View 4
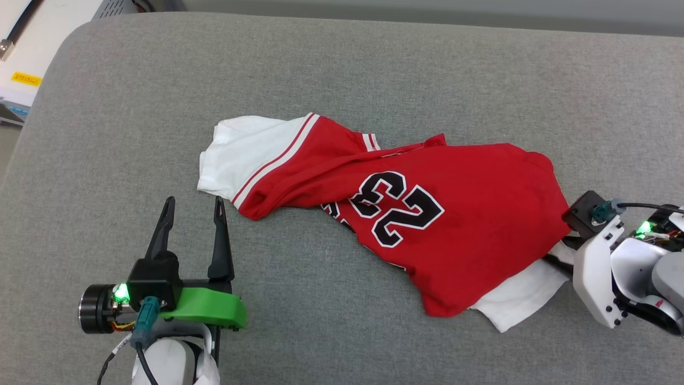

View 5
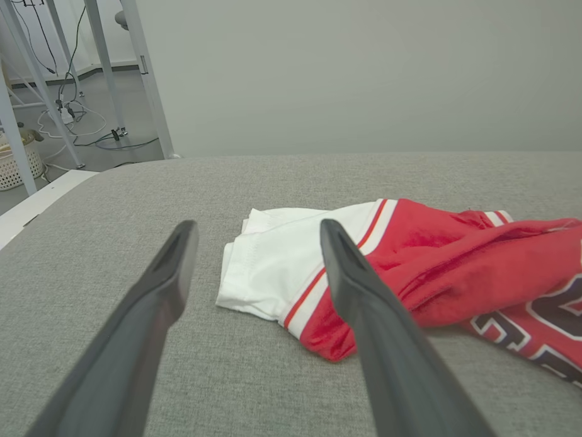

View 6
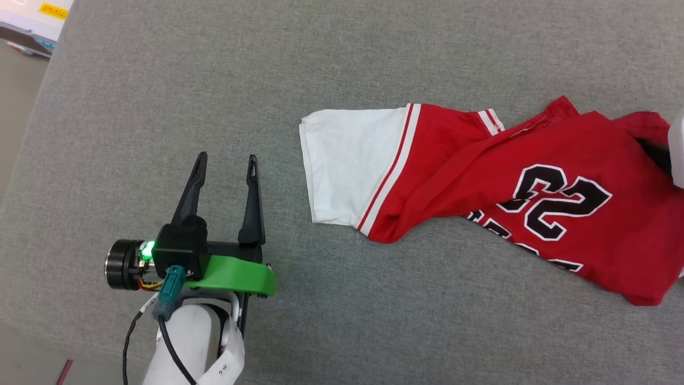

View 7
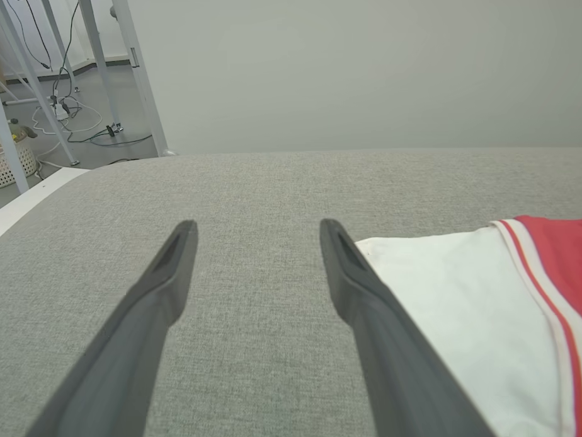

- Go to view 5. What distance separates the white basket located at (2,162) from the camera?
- Around 91 cm
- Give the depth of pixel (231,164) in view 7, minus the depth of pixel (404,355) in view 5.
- 30 cm
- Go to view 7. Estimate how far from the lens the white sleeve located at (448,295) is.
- Around 19 cm
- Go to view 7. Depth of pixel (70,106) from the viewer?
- Around 160 cm
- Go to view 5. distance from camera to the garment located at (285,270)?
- Around 21 cm
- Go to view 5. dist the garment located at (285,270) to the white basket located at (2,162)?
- Around 123 cm
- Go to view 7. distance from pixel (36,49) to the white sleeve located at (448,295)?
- Around 284 cm
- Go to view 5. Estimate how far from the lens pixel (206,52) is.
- Around 52 cm
